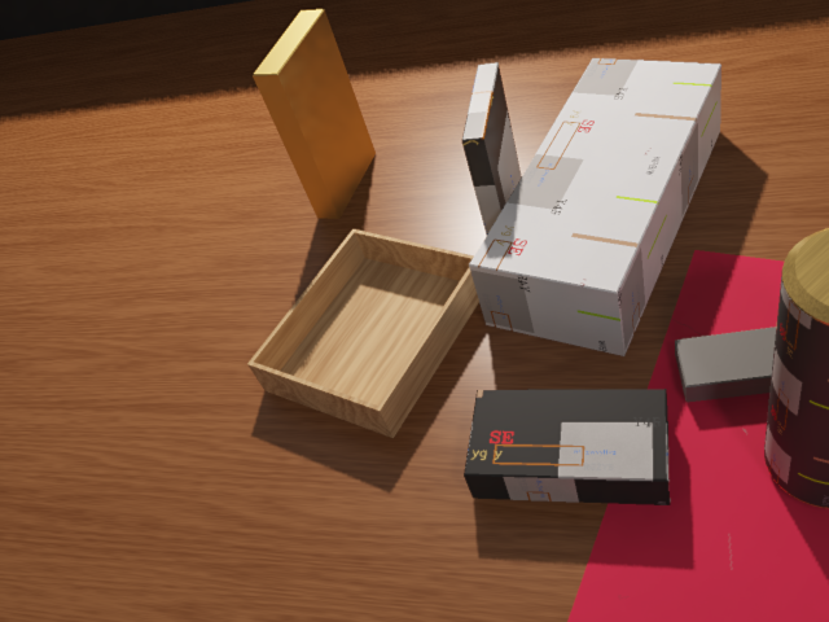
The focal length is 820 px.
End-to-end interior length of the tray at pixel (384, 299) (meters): 0.12
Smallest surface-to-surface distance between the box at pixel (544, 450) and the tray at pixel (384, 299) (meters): 0.04
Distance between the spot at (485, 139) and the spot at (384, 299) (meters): 0.13
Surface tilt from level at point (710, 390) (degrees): 89
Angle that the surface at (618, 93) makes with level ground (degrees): 0
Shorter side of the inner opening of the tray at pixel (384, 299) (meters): 0.09
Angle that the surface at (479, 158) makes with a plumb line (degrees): 0
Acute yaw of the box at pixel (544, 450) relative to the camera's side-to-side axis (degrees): 10
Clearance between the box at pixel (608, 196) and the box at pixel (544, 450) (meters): 0.04
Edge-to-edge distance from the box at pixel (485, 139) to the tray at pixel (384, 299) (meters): 0.02
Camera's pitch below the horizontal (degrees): 45
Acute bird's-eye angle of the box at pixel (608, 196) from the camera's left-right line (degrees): 62
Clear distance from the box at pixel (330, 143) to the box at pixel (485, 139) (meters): 0.12
